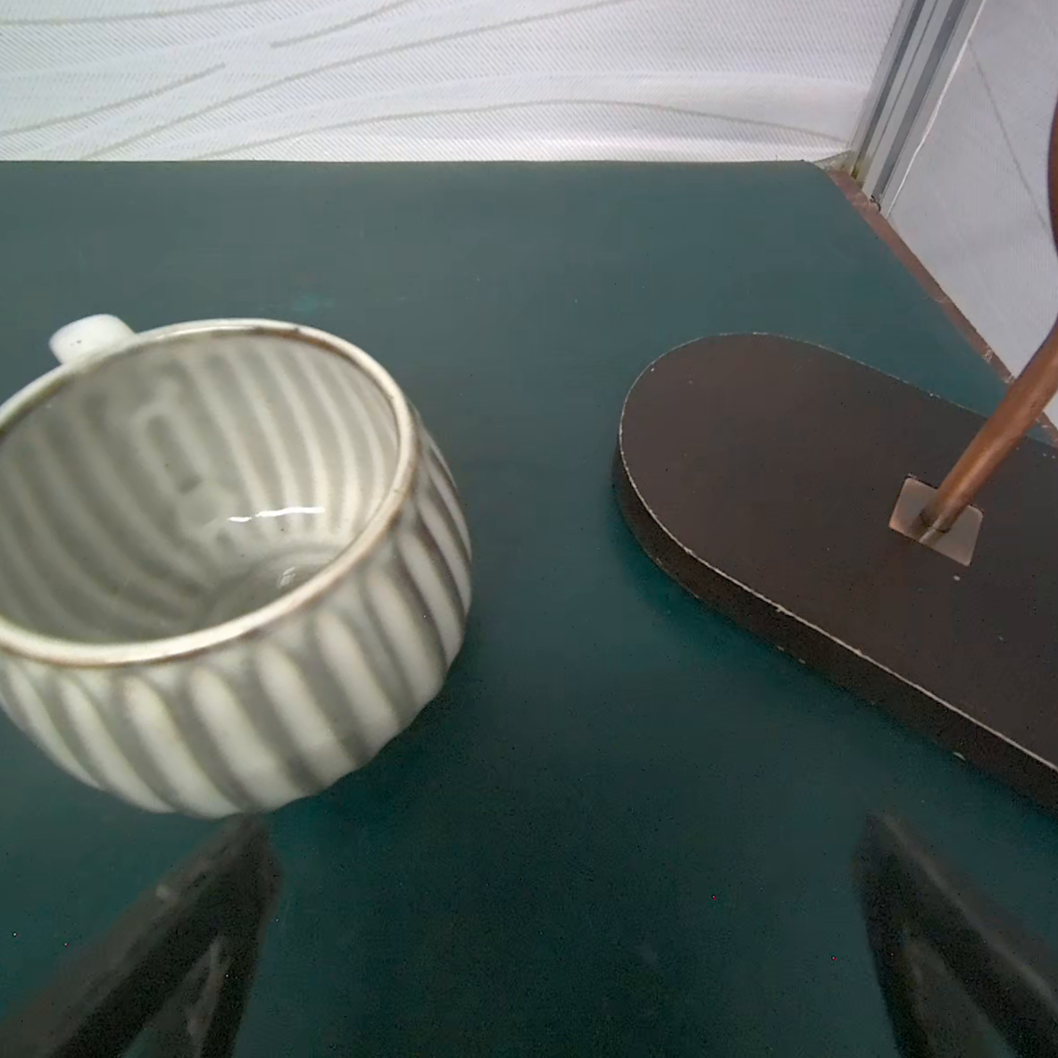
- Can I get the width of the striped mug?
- 4.2 inches, roughly.
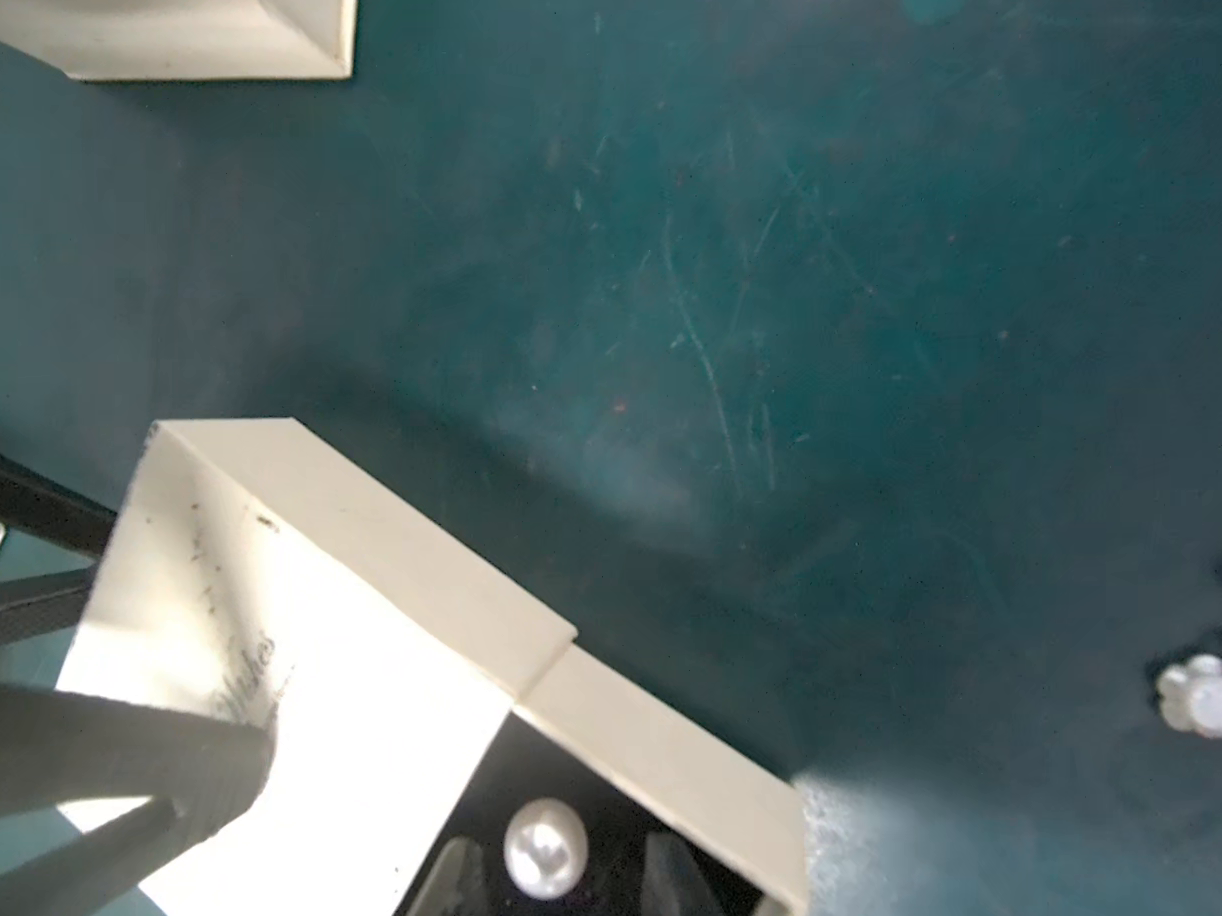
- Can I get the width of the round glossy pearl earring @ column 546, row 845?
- 0.5 inches, roughly.
